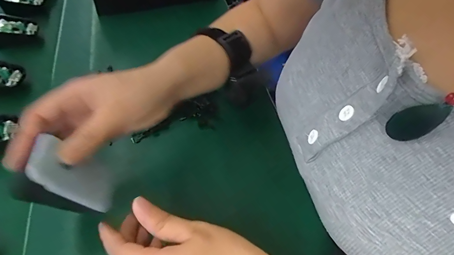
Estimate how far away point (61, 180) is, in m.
0.22
